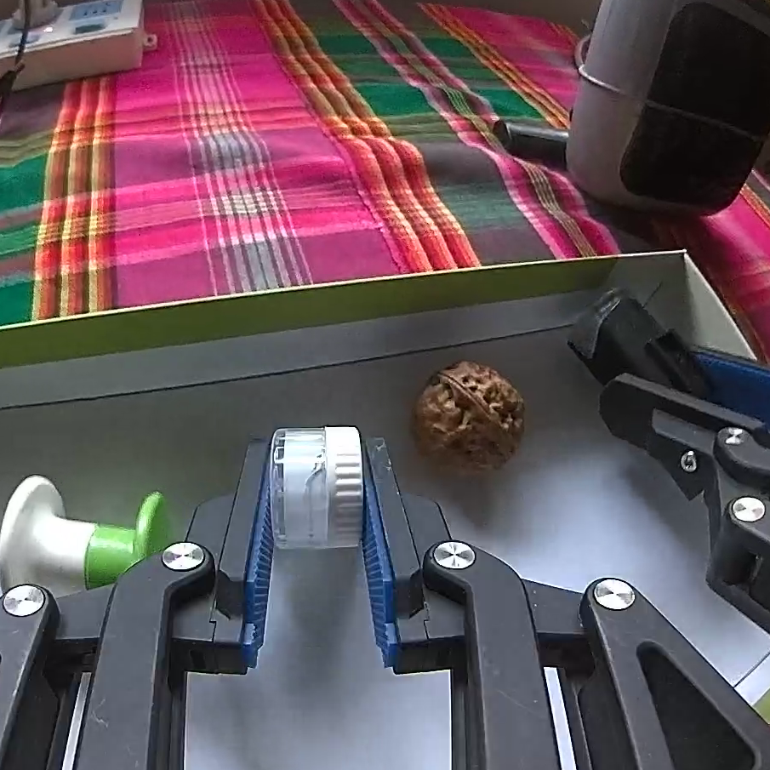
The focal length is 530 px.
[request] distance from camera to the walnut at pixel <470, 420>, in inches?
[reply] 4.8 inches.
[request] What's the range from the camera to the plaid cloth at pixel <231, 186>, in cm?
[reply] 20.2 centimeters.
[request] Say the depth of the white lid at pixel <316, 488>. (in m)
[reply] 0.099 meters.
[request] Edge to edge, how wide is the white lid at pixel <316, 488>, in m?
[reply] 0.019 meters.
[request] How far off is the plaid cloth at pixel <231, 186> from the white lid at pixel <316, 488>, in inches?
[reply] 5.4 inches.
